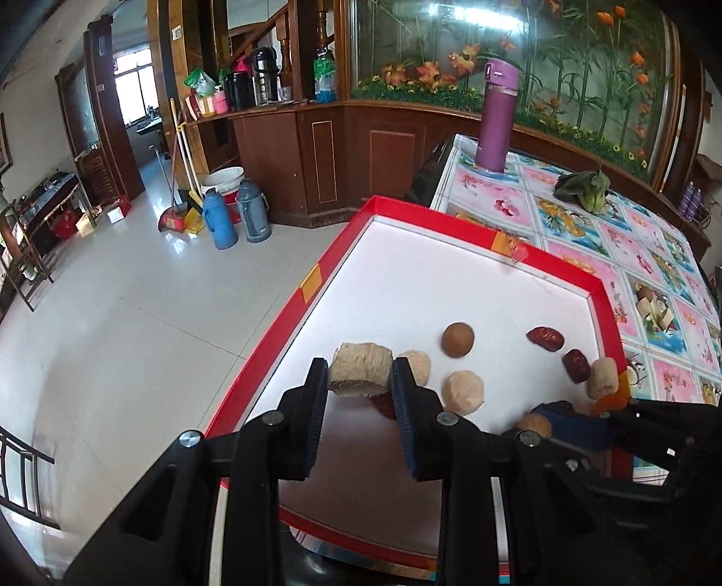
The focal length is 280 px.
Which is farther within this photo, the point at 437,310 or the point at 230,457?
the point at 437,310

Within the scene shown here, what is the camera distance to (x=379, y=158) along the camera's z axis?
1.306 meters

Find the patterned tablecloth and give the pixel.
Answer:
(650, 252)

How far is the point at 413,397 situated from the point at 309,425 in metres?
0.036

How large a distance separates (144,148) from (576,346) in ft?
15.276

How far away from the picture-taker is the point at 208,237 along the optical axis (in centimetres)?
158.8

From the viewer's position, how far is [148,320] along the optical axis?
3.727ft

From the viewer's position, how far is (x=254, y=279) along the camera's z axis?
1.319 m

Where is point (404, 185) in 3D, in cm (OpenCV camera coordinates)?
(24.9, -59.6, 137.8)

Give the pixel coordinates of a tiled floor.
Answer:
(113, 315)

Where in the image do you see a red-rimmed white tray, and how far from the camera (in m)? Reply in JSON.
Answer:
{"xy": [334, 261], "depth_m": 0.212}

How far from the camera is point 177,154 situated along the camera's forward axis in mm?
1420

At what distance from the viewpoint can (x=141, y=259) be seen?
4.876 feet

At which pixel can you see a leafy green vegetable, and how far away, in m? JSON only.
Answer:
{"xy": [584, 189], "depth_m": 0.349}

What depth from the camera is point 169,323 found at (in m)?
1.128

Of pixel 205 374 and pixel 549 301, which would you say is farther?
pixel 205 374

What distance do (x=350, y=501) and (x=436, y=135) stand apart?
138.0cm

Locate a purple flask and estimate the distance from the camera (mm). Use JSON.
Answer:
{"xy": [496, 121], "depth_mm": 379}

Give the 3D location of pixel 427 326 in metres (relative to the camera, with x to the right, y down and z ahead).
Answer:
(0.049, 0.021, 0.192)

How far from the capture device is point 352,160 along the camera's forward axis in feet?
4.479

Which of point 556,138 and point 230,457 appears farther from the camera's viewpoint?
point 556,138

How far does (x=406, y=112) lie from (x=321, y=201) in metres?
0.691
